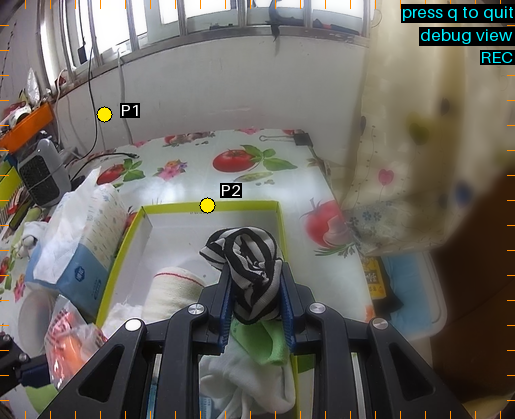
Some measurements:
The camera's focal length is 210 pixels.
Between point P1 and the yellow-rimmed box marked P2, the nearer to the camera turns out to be the yellow-rimmed box marked P2.
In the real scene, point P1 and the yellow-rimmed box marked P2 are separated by 55 cm, point to point.
